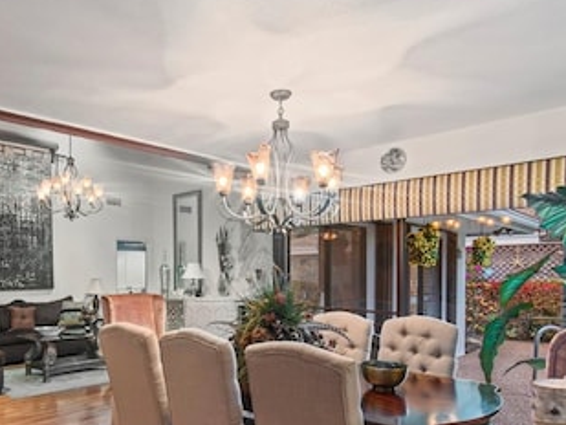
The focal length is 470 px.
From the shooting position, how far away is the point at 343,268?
5428 mm

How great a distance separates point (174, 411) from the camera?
7.64 ft

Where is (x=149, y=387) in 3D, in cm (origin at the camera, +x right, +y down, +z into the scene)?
(-77, 101, 251)

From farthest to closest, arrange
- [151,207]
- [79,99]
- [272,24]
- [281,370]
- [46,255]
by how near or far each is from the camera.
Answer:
[151,207] → [46,255] → [79,99] → [272,24] → [281,370]

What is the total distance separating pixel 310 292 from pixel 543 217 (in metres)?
2.81

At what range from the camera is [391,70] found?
10.4 ft

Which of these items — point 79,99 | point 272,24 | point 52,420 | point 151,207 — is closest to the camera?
point 272,24

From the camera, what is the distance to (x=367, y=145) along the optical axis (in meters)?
5.03

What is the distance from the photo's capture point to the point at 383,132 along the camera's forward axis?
4570 millimetres

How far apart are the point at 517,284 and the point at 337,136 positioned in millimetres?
2247

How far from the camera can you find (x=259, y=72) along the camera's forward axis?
3.03m

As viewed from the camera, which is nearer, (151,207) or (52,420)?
(52,420)

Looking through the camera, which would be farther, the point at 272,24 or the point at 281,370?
the point at 272,24

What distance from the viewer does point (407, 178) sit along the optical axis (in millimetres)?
4833

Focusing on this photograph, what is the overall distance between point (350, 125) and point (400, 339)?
6.12 ft

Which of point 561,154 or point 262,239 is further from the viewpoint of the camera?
point 262,239

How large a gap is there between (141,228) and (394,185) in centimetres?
592

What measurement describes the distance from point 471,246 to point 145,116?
21.2ft

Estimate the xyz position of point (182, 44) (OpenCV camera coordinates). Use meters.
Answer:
(-0.56, -0.87, 2.57)

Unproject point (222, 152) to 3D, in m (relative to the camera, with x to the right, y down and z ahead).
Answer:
(-0.67, -0.59, 4.95)

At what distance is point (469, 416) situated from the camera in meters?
2.11

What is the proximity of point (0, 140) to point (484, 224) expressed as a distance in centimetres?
759

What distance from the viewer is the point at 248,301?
8.85 feet
